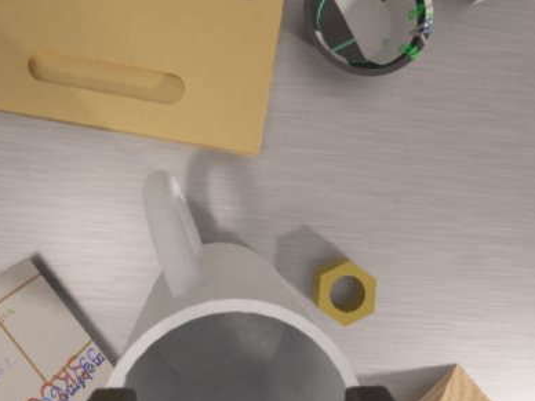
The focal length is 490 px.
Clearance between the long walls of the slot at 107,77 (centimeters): 1.4
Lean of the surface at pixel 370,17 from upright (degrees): 90
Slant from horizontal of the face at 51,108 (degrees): 0
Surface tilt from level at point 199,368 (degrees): 0
